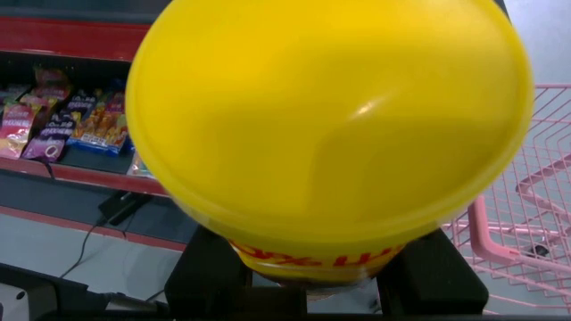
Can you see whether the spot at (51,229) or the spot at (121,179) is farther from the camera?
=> spot at (51,229)
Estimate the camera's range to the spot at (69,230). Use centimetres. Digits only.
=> 117.4
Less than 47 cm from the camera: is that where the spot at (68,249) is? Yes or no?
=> no
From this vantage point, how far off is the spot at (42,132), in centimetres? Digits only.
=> 80.8
